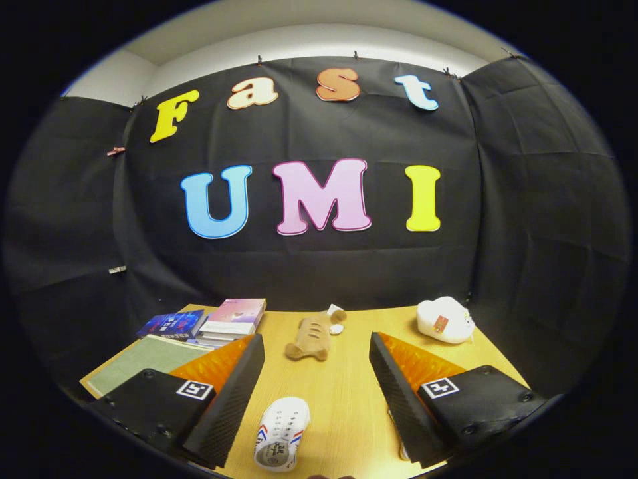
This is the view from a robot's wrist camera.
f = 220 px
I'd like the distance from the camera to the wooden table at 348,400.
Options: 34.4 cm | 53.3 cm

34.4 cm

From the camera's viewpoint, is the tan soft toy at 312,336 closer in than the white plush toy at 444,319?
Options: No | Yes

No

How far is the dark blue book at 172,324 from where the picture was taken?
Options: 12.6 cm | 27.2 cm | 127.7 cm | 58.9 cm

58.9 cm

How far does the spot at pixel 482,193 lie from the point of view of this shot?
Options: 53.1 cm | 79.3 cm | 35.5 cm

79.3 cm

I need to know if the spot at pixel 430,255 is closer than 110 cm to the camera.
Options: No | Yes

Yes

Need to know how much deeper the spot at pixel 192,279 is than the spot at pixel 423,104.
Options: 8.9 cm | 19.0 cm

19.0 cm

